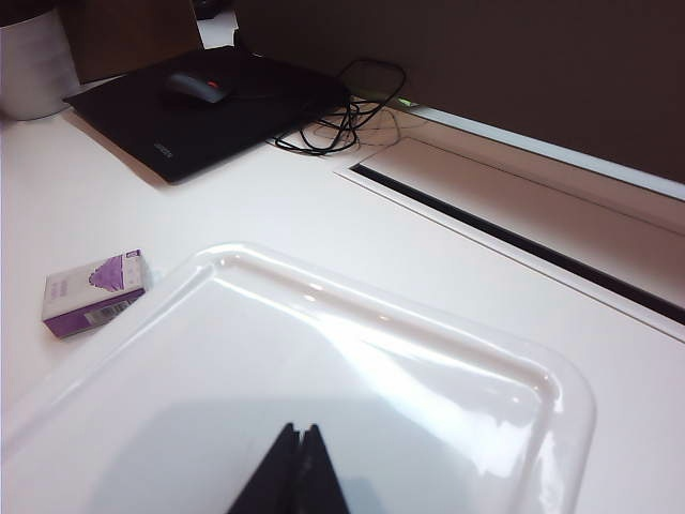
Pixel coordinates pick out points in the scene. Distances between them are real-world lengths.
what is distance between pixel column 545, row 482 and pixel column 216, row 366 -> 21.4 cm
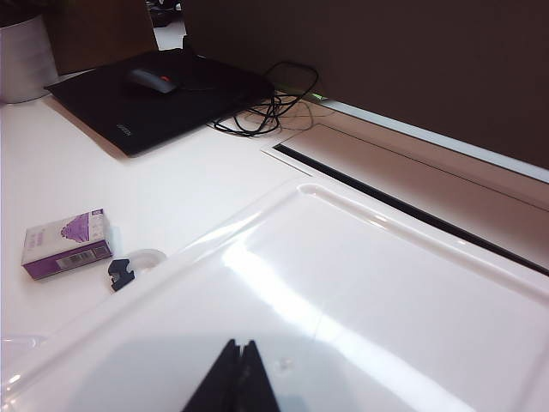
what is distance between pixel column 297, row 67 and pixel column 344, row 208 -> 29.7 cm
